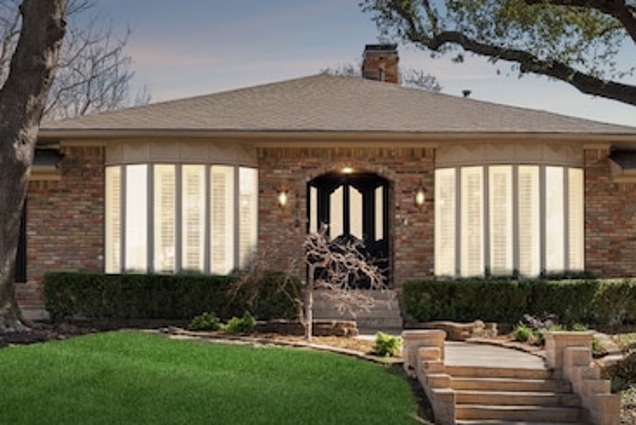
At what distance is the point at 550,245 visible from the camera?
22.5 m

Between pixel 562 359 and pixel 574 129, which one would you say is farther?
pixel 574 129

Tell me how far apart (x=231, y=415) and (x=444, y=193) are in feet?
38.5

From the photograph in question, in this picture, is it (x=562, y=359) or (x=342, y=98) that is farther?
(x=342, y=98)

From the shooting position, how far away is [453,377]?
47.2 ft

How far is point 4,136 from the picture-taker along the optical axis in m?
16.5

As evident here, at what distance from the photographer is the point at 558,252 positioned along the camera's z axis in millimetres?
22613

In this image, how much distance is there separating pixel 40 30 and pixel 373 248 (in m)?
10.2

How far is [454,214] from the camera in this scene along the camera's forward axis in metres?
22.9

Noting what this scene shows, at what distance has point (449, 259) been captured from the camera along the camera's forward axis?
2297 cm

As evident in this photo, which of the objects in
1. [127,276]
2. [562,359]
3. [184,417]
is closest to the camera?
[184,417]

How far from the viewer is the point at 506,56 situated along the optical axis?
17.2 meters

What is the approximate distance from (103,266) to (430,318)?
22.8ft

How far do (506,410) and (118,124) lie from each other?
39.7 feet

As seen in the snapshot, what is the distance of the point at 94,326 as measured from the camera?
19.8 metres

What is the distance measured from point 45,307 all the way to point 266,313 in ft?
14.4

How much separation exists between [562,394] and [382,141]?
32.5ft

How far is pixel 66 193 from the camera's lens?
76.2 feet

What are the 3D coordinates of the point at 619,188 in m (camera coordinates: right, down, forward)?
(6.35, -0.51, 23.24)

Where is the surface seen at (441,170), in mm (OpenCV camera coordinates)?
(2572, -868, 23111)

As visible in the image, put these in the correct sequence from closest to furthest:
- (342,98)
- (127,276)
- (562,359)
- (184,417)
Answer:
(184,417) < (562,359) < (127,276) < (342,98)

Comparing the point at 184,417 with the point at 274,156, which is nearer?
the point at 184,417

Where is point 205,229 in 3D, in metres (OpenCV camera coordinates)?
(-2.30, 0.35, 22.61)
